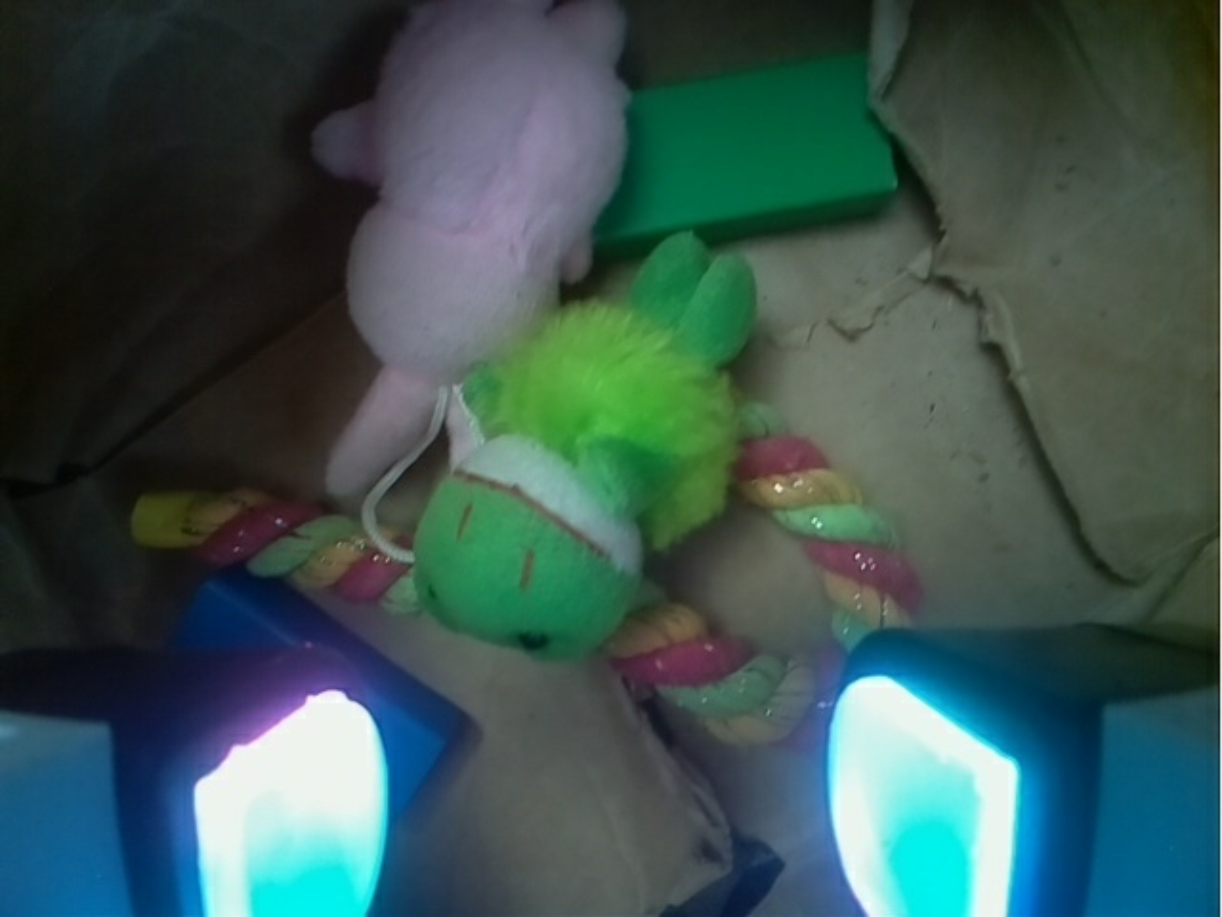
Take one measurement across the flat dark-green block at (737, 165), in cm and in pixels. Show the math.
Real size ≈ 3.1 cm
Endpoints: (722, 77), (750, 233)
Size in pixels = √((750 - 722)² + (233 - 77)²) = 158 px
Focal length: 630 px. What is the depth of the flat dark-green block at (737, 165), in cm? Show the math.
Depth = focal length · real size / size in pixels = 630 · 3.1 / 158 = 12.4 cm
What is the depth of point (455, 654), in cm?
14.4
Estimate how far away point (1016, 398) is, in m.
0.13
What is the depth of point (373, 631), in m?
0.14
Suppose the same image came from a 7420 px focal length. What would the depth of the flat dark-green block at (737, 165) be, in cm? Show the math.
Depth = focal length · real size / size in pixels = 7420 · 3.1 / 158 = 145.6 cm
